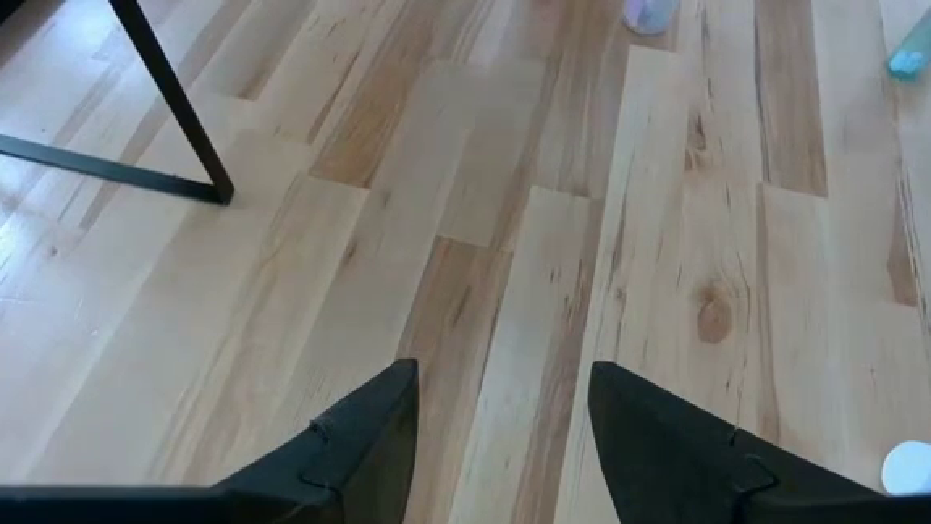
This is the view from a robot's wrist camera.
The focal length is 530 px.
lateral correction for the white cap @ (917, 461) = Right
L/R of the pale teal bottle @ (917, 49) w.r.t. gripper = Right
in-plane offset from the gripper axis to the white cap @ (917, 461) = Right: 187 millimeters, then down: 90 millimeters
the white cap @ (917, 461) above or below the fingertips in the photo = Below
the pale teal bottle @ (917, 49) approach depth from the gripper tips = 290 millimeters
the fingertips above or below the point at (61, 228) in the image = Below
